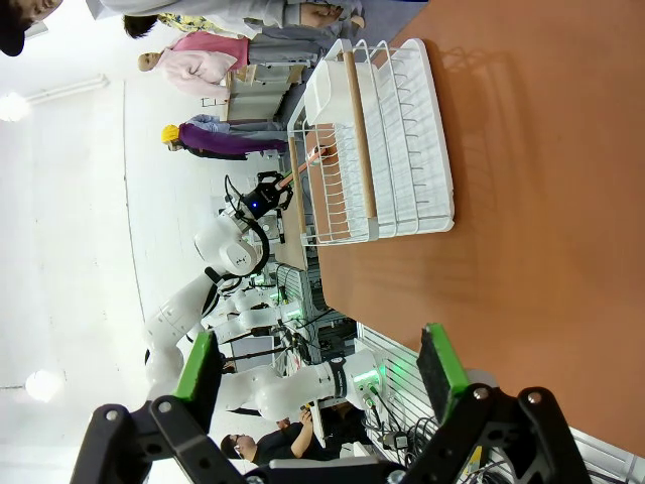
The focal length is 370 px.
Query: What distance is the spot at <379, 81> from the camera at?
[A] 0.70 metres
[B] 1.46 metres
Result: A
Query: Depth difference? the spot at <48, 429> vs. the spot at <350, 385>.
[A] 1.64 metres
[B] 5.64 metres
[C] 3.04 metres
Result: A
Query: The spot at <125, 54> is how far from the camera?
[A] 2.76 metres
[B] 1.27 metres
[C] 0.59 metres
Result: A
